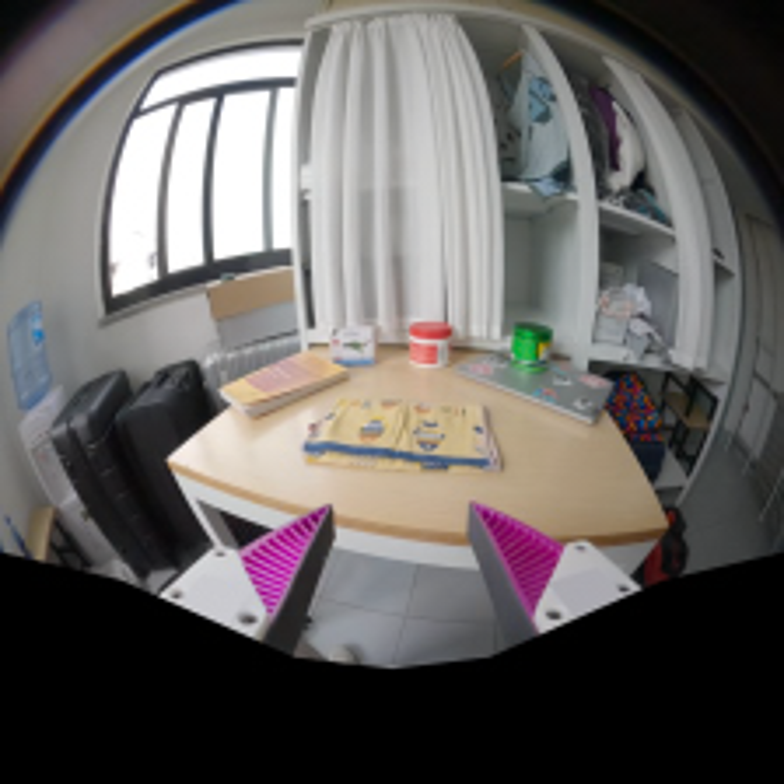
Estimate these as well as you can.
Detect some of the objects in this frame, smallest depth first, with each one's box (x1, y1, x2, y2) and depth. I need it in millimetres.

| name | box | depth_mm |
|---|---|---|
| gray laptop | [455, 354, 612, 424] | 488 |
| green jar | [511, 322, 553, 371] | 589 |
| yellow book | [220, 354, 350, 416] | 612 |
| red and white container | [410, 322, 452, 368] | 653 |
| small white box | [592, 312, 630, 346] | 679 |
| small white box | [329, 326, 378, 368] | 697 |
| black suitcase | [116, 360, 210, 567] | 758 |
| colorful backpack | [606, 371, 665, 483] | 784 |
| cardboard box | [206, 266, 294, 322] | 926 |

